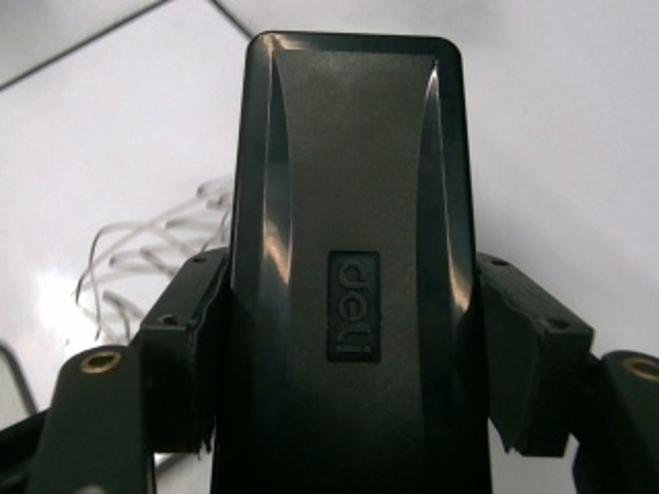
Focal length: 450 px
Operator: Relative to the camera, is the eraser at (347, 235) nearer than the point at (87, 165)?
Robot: yes
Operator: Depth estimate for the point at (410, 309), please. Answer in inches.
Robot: Its depth is about 3 in.
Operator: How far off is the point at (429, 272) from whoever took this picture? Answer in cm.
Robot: 8 cm.
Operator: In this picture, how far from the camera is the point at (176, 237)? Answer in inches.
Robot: That's 7 in.
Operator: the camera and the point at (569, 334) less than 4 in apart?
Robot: yes
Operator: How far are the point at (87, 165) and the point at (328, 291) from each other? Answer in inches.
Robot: Estimated: 7 in.
